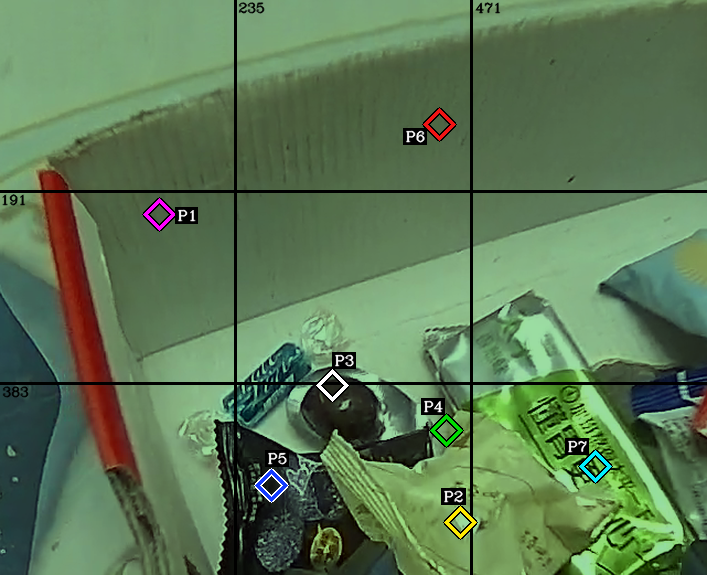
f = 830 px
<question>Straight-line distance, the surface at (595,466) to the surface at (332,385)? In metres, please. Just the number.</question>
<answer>0.094</answer>
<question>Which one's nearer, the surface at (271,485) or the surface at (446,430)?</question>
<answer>surface at (271,485)</answer>
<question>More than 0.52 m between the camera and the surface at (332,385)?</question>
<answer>No.</answer>
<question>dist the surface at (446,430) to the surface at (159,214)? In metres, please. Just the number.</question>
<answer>0.123</answer>
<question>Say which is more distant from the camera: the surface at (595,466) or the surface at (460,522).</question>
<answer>surface at (595,466)</answer>
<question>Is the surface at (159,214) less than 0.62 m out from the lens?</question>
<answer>Yes.</answer>
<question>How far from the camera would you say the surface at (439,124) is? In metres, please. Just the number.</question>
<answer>0.266</answer>
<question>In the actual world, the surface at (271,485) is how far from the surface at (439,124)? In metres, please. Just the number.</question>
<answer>0.125</answer>
